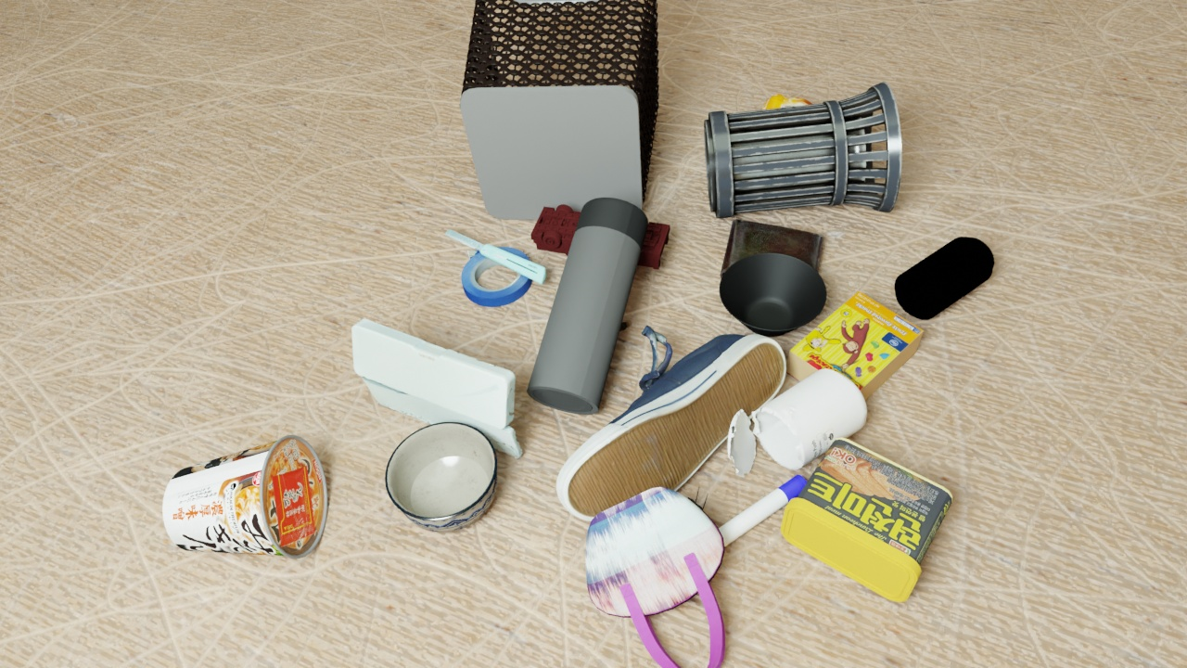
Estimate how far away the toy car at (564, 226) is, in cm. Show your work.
Edges: (535, 224), (664, 248)
Physical size ≈ 17.0 cm
Apparent size = √((664 − 535)² + (248 − 224)²) = 131 px
Focal length ≈ 850 px
Distance from the camera = focal length × physical size ÷ apparent size = 850 × 17.0 ÷ 131 = 110.3 cm
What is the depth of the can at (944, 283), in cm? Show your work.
Edges: (900, 306), (988, 247)
Physical size ≈ 12.7 cm
Apparent size = √((988 − 900)² + (306 − 247)²) = 106 px
Distance from the camera = focal length × physical size ÷ apparent size = 850 × 12.7 ÷ 106 = 101.8 cm
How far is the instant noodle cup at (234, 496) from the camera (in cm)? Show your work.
Edges: (163, 496), (328, 496)
Physical size ≈ 16.9 cm
Apparent size = 328 − 163 = 165 px
Distance from the camera = focal length × physical size ÷ apparent size = 850 × 16.9 ÷ 165 = 87.1 cm
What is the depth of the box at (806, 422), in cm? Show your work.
Edges: (730, 459), (862, 392)
Physical size ≈ 15.5 cm
Apparent size = √((862 − 730)² + (459 − 392)²) = 148 px
Distance from the camera = focal length × physical size ÷ apparent size = 850 × 15.5 ÷ 148 = 89.0 cm
